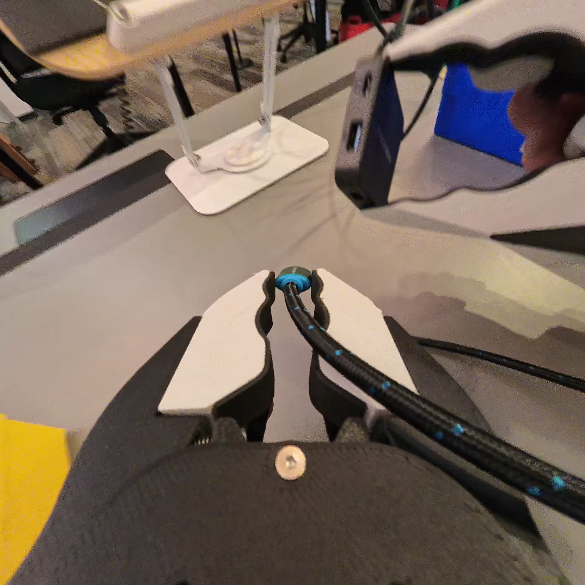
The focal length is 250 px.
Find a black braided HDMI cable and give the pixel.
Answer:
(373,370)

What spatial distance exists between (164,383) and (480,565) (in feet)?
0.240

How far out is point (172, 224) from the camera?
1.073ft

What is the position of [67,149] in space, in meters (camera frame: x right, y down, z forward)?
(-1.918, -1.222, 2.092)

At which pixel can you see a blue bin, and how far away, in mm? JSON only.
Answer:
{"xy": [471, 117], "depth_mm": 306}

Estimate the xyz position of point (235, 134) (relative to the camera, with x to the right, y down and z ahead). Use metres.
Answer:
(-0.098, -0.273, 0.424)

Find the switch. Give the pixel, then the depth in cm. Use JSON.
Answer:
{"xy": [370, 126], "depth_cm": 11.2}

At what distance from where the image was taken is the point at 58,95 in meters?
1.219

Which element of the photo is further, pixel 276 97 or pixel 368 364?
pixel 276 97

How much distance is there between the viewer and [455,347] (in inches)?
7.56

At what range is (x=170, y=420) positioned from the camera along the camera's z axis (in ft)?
0.198

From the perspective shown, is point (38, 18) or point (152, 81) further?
point (152, 81)

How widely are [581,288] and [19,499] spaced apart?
43.0 cm

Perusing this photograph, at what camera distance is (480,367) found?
7.44 inches

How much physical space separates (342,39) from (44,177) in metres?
2.700

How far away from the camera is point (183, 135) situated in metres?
0.319

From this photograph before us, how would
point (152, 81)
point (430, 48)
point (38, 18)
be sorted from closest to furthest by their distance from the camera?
point (430, 48)
point (38, 18)
point (152, 81)

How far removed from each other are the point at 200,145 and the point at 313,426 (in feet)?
1.545

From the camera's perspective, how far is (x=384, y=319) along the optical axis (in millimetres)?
92

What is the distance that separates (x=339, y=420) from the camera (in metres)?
0.071
